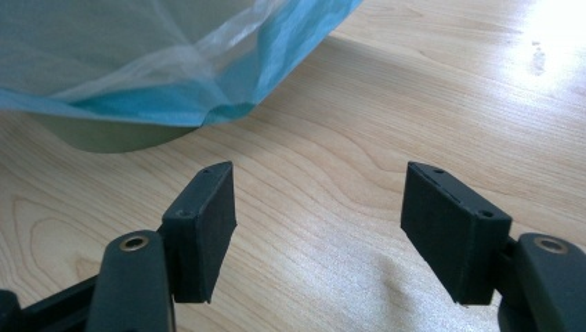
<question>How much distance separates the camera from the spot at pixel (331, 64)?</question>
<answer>Roughly 218mm from the viewpoint.</answer>
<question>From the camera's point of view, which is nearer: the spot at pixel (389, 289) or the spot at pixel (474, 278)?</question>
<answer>The spot at pixel (474, 278), I think.</answer>
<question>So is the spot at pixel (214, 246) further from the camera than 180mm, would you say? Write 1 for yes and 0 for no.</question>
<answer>0</answer>
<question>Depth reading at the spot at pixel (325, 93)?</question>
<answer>Around 200mm.</answer>
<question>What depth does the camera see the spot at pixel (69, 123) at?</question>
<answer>Around 171mm.</answer>
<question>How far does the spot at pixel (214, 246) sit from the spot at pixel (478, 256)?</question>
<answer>About 65mm apart.</answer>
